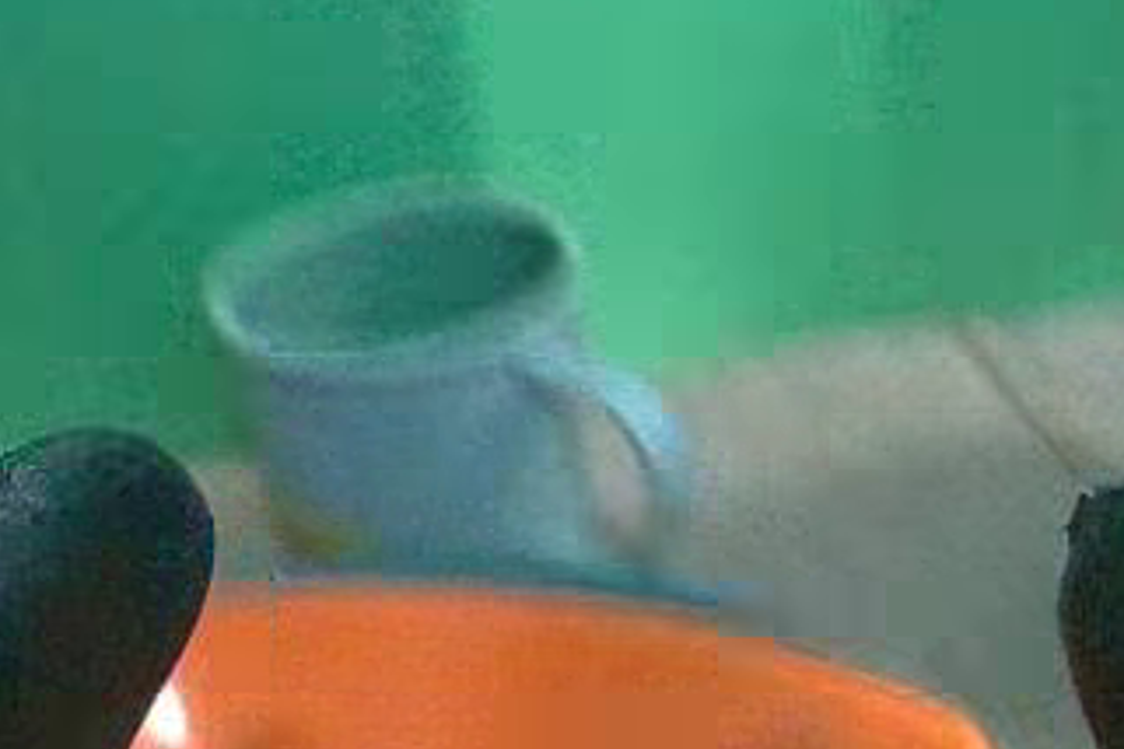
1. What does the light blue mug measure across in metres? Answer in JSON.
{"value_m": 0.074}
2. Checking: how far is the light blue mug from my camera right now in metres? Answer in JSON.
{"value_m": 0.287}
